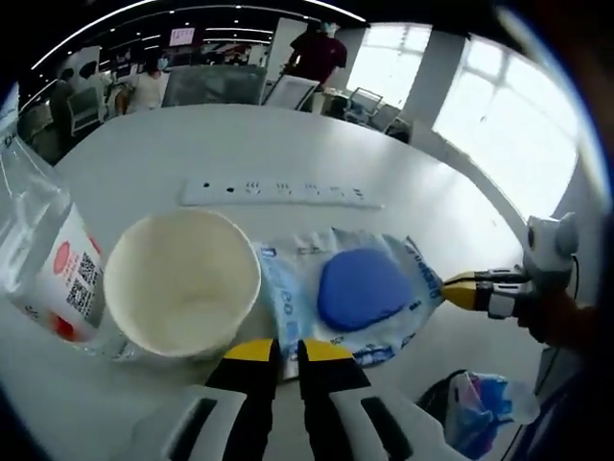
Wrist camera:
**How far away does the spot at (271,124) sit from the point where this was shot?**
424 mm.

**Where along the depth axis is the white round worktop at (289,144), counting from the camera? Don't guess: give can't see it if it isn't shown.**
357 mm.

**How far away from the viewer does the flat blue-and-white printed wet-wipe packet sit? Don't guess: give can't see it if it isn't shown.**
171 mm.

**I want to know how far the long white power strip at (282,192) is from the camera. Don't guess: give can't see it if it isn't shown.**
256 mm.

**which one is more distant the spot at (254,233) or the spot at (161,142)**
The spot at (161,142).

